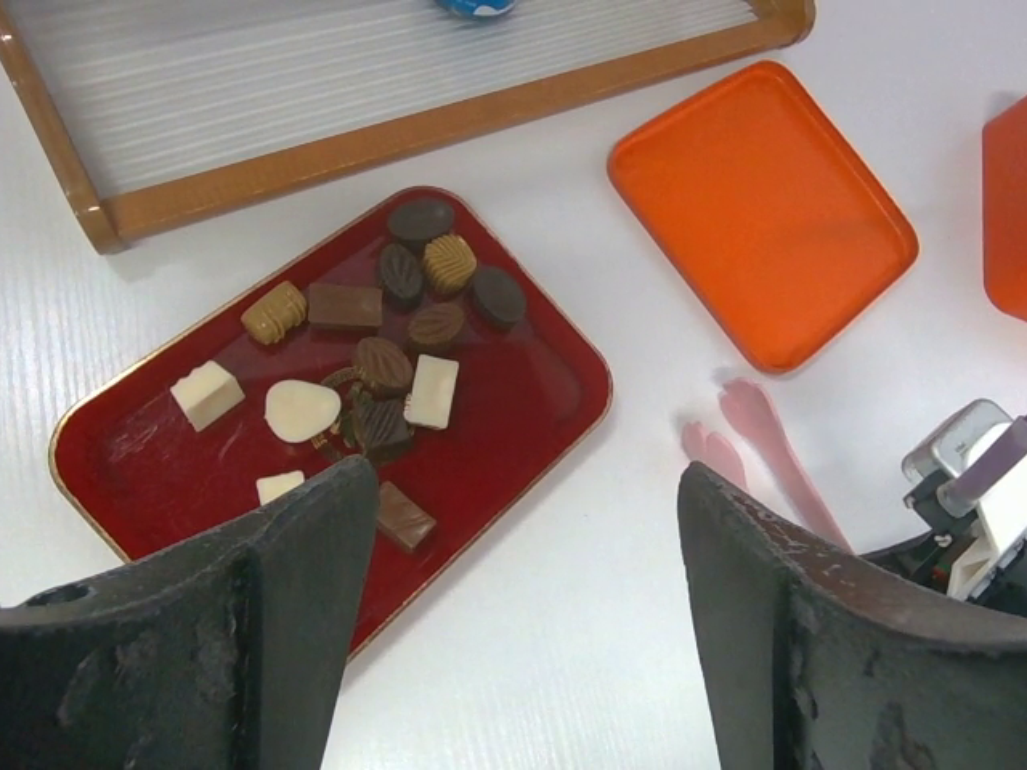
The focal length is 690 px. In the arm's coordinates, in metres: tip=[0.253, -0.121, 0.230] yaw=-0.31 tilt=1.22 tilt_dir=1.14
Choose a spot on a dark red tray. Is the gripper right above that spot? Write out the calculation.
Dark red tray: pixel (156, 480)
Going straight down, the gripper lands at: (407, 549)
Offset right in the image ~ -0.117 m
Offset up in the image ~ 0.028 m
Image right, in the arm's axes = (cos(yaw), sin(yaw)) = (cos(-0.31), sin(-0.31)) = (0.952, -0.305)
Image up, in the arm's axes = (-sin(yaw), cos(yaw)) = (0.305, 0.952)
Move = offset right * image right + offset up * image up = -0.117 * (0.952, -0.305) + 0.028 * (0.305, 0.952) = (-0.103, 0.062) m
New position = tip + move = (0.253, -0.121) + (-0.103, 0.062) = (0.150, -0.059) m
Distance to move = sqrt((-0.103)**2 + 0.062**2) = 0.120 m
Lined up (within 0.02 m)? 0.120 >= 0.02, so no
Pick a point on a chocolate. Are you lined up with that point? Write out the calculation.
Chocolate: pixel (344, 305)
Going straight down, the gripper lands at: (407, 549)
Offset right in the image ~ -0.042 m
Offset up in the image ~ 0.120 m
Image right, in the arm's axes = (cos(yaw), sin(yaw)) = (cos(-0.31), sin(-0.31)) = (0.952, -0.305)
Image up, in the arm's axes = (-sin(yaw), cos(yaw)) = (0.305, 0.952)
Move = offset right * image right + offset up * image up = -0.042 * (0.952, -0.305) + 0.120 * (0.305, 0.952) = (-0.003, 0.127) m
New position = tip + move = (0.253, -0.121) + (-0.003, 0.127) = (0.250, 0.006) m
Distance to move = sqrt((-0.003)**2 + 0.127**2) = 0.127 m
Lined up (within 0.02 m)? 0.127 >= 0.02, so no
